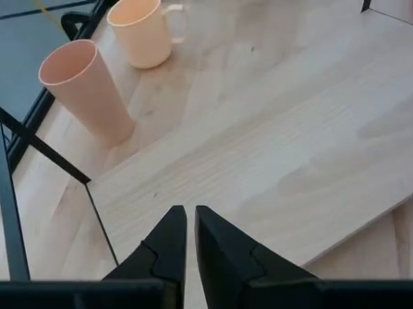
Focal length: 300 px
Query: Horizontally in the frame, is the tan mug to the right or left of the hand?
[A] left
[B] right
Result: A
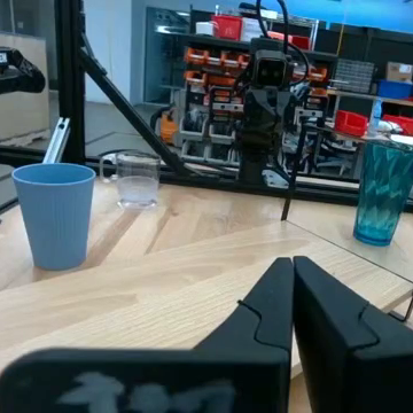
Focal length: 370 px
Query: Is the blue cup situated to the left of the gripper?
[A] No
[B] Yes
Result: B
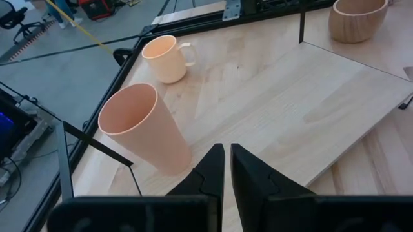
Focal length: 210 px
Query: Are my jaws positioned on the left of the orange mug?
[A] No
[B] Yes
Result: A
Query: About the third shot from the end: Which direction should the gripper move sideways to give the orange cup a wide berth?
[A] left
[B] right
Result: B
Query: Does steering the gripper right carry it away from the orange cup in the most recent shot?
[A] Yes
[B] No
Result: A
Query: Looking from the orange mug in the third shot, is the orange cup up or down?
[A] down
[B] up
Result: A
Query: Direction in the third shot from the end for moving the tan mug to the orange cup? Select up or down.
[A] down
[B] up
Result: A
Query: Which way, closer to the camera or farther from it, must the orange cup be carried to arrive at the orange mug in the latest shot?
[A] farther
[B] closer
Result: A
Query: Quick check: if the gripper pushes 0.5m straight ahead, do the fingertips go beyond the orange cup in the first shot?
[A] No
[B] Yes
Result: B
